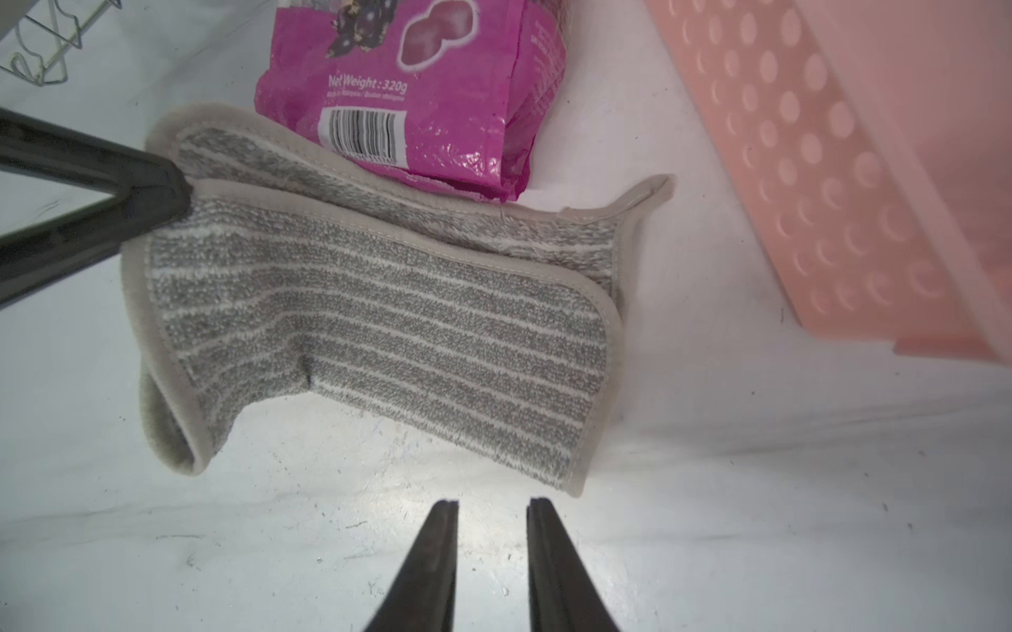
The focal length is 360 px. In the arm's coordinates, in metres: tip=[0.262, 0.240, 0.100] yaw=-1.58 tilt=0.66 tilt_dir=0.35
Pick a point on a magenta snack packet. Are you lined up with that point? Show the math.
Magenta snack packet: pixel (419, 86)
Spot straight below the gripper: (539, 455)
Offset right in the picture: about -0.043 m
Offset up in the picture: about 0.150 m
Picture right, in the arm's axes = (cos(yaw), sin(yaw)) = (cos(-1.58), sin(-1.58)) = (-0.009, -1.000)
Picture up, in the arm's axes = (-sin(yaw), cos(yaw)) = (1.000, -0.009)
Move = offset right * picture right + offset up * picture up = -0.043 * (-0.009, -1.000) + 0.150 * (1.000, -0.009) = (0.150, 0.042) m
Target = tip + move = (0.262, 0.240) + (0.150, 0.042) = (0.412, 0.282) m
Distance to move = sqrt(0.150^2 + 0.042^2) = 0.156 m
Lined up (within 0.02 m)? 0.156 >= 0.02, so no
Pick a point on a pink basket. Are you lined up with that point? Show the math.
Pink basket: pixel (852, 97)
Spot straight below the gripper: (539, 455)
Offset right in the picture: about 0.089 m
Offset up in the picture: about 0.099 m
Picture right, in the arm's axes = (cos(yaw), sin(yaw)) = (cos(-1.58), sin(-1.58)) = (-0.009, -1.000)
Picture up, in the arm's axes = (-sin(yaw), cos(yaw)) = (1.000, -0.009)
Move = offset right * picture right + offset up * picture up = 0.089 * (-0.009, -1.000) + 0.099 * (1.000, -0.009) = (0.098, -0.090) m
Target = tip + move = (0.262, 0.240) + (0.098, -0.090) = (0.360, 0.150) m
Distance to move = sqrt(0.098^2 + (-0.090)^2) = 0.133 m
Lined up (within 0.02 m)? 0.133 >= 0.02, so no
